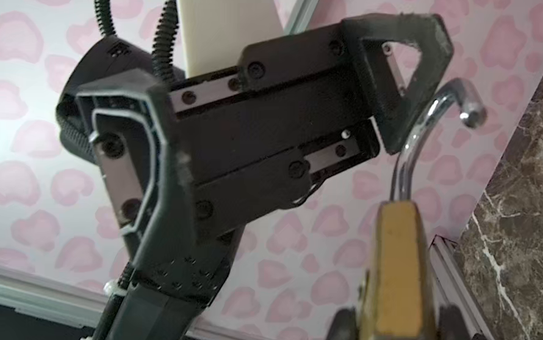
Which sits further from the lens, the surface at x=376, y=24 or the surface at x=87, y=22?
The surface at x=87, y=22
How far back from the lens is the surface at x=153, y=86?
About 11.3 centimeters
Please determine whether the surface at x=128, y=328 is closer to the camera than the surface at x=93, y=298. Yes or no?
Yes
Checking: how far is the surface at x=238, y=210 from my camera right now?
About 18.4 centimeters
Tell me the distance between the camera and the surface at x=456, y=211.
About 73.2 centimeters
